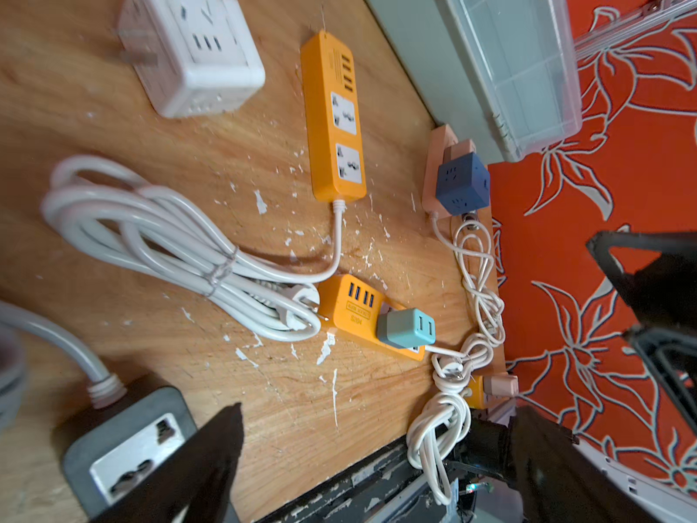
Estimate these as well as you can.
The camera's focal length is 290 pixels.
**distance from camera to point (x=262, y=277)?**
I'd say 221 millimetres.

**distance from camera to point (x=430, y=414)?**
I'd say 364 millimetres.

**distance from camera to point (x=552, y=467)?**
I'd say 66 millimetres.

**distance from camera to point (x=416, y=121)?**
I'd say 459 millimetres.

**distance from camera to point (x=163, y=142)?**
I'd say 209 millimetres.

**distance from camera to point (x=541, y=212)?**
I'd say 676 millimetres.

